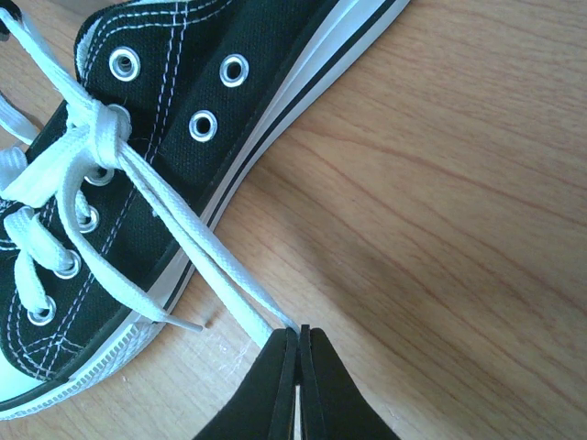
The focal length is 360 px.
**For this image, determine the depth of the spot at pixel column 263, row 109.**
10.4 centimetres

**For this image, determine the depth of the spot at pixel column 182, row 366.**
14.0 centimetres

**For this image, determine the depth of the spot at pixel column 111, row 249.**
11.3 centimetres

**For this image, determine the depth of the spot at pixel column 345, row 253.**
11.9 centimetres

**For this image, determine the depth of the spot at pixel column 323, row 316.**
12.0 centimetres

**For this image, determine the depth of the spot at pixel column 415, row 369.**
10.8 centimetres

